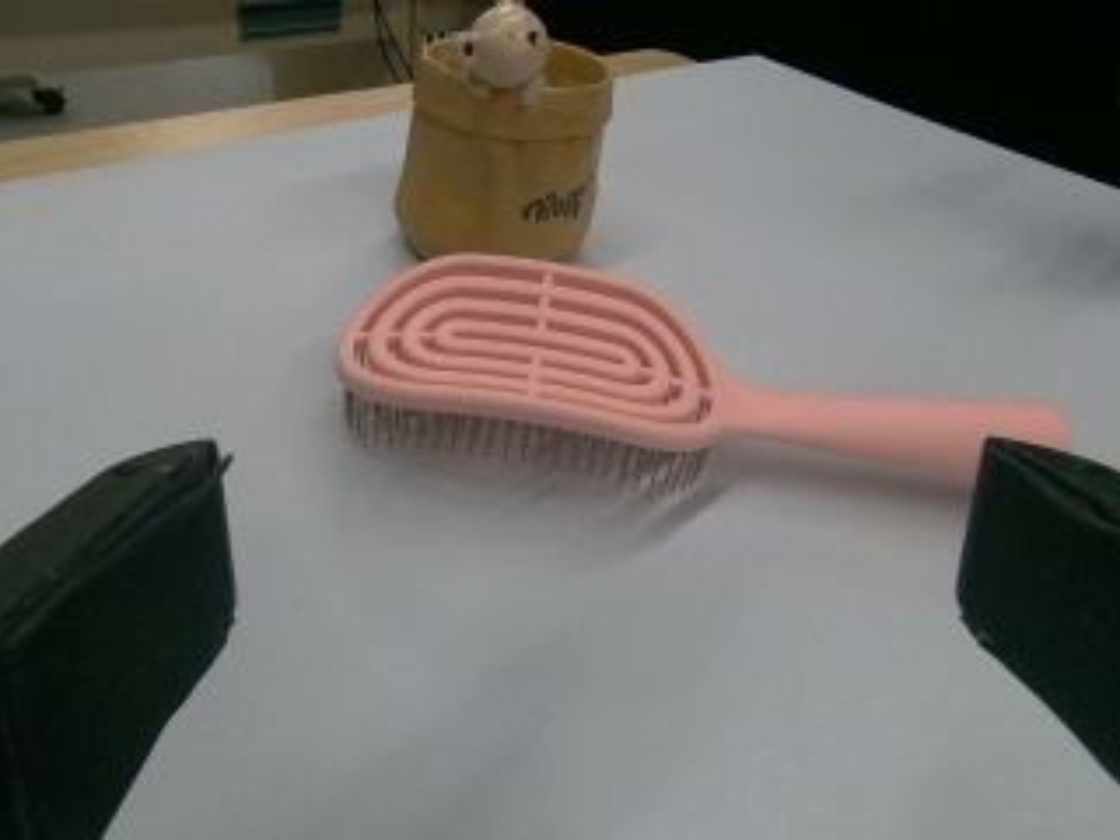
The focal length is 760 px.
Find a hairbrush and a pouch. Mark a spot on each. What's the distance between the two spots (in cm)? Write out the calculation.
Hairbrush: at (561, 369), depth: about 22.3 cm
Pouch: at (502, 155), depth: about 27.7 cm
Difference across the image: about 8.4 cm
Depth difference = 27.7 - 22.3 = 5.4 cm
Straight-line distance = sqrt(difference across the image^2 + depth difference^2) = sqrt(8.4^2 + 5.4^2) = 10.0 cm
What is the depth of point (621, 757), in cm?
16.8
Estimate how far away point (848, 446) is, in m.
0.233
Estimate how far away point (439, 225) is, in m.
0.298
